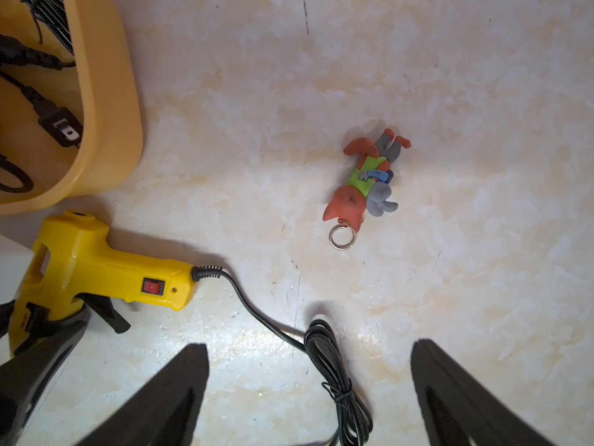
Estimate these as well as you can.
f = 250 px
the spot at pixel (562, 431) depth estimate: 22.8 cm
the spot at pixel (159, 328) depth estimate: 22.1 cm
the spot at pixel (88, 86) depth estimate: 13.6 cm
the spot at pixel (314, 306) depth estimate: 21.8 cm
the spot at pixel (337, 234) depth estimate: 21.1 cm
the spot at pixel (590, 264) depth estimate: 21.2 cm
